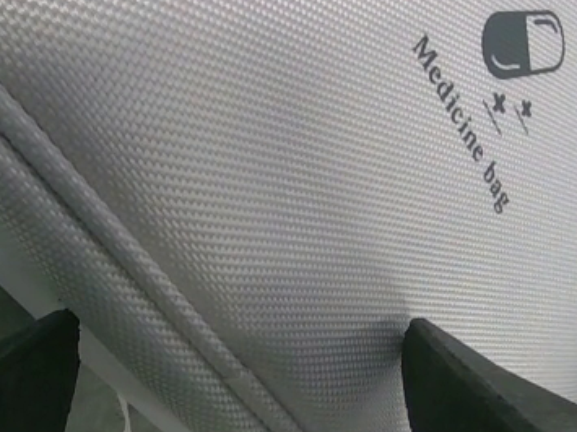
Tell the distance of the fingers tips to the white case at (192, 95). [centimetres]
5.8cm.
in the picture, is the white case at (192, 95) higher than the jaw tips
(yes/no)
Yes.
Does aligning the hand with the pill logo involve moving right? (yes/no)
Yes.
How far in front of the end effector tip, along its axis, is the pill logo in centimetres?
6.8cm.
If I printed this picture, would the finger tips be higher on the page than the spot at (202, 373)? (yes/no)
Yes.
